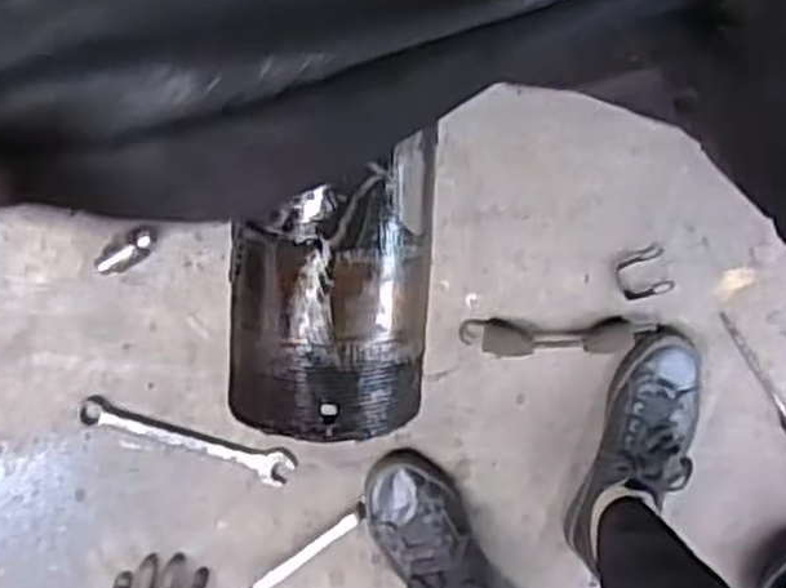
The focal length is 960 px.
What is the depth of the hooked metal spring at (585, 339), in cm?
100.9
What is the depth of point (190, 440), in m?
1.001
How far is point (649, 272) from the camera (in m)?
1.013
